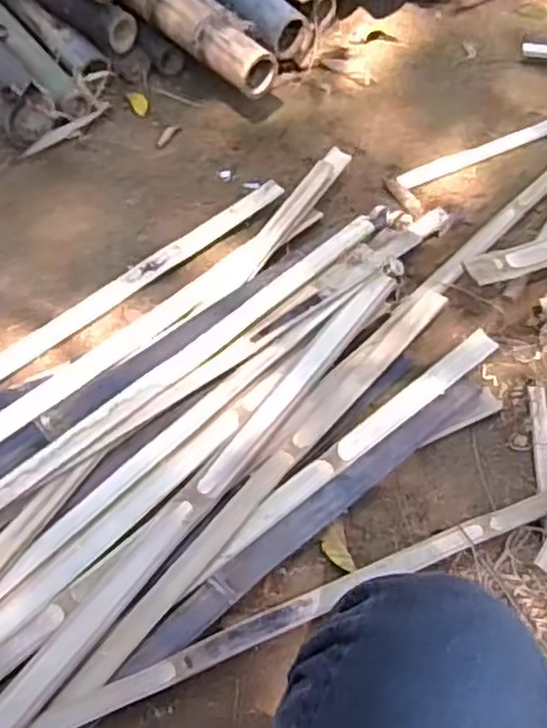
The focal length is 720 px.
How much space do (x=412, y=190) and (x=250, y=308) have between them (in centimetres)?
36.4

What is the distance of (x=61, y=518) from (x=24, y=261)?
1.378 feet

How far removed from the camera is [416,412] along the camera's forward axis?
2.942ft

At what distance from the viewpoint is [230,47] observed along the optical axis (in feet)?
3.756

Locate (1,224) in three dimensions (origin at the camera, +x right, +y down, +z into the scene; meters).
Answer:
(-0.409, -0.207, 1.149)

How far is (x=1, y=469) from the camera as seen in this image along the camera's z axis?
85.3 centimetres

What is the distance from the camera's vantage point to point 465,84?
4.255ft

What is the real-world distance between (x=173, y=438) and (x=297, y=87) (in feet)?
2.312

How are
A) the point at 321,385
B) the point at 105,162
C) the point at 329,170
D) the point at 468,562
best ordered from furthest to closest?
the point at 105,162, the point at 329,170, the point at 321,385, the point at 468,562

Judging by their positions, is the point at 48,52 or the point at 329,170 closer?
the point at 329,170

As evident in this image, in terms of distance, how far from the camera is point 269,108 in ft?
4.188

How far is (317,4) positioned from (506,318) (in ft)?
2.204

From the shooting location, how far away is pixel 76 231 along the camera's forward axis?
1.127 m

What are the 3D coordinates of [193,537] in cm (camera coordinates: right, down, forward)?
(-9.2, 20.3, 83.1)

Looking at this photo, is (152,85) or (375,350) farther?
(152,85)

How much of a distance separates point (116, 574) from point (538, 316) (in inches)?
25.63

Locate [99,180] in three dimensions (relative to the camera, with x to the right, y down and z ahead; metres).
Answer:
(-0.274, -0.286, 1.204)

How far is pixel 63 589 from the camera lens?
0.804 meters

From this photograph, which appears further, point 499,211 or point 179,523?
point 499,211

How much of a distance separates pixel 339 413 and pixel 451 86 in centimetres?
70.1

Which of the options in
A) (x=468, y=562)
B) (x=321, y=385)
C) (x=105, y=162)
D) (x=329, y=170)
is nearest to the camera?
(x=468, y=562)

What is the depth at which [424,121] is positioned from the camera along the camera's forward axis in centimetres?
125.6

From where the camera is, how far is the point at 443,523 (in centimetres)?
85.3
